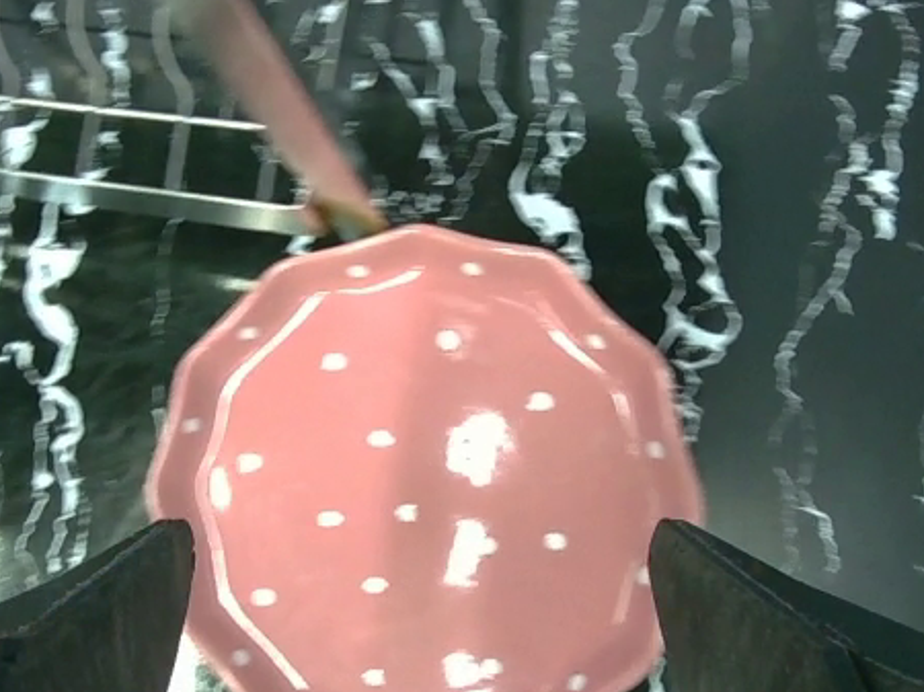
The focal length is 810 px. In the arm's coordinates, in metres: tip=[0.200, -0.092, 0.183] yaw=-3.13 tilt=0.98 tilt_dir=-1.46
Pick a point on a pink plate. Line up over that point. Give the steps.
Pink plate: pixel (424, 458)
Spot straight below the gripper: (480, 528)
Gap right in the image ~ -0.021 m
Gap up in the image ~ 0.025 m
Image right, in the arm's axes = (cos(yaw), sin(yaw)) = (cos(-3.13), sin(-3.13)) = (-1.000, -0.012)
Image up, in the arm's axes = (-sin(yaw), cos(yaw)) = (0.012, -1.000)
Move = gap right * image right + gap up * image up = -0.021 * (-1.000, -0.012) + 0.025 * (0.012, -1.000) = (0.021, -0.025) m
Goal = tip + move = (0.200, -0.092) + (0.021, -0.025) = (0.221, -0.117) m
Distance to move = sqrt(0.021**2 + (-0.025)**2) = 0.033 m
Lined up to begin with (within 0.02 m)? 0.033 >= 0.02, so no
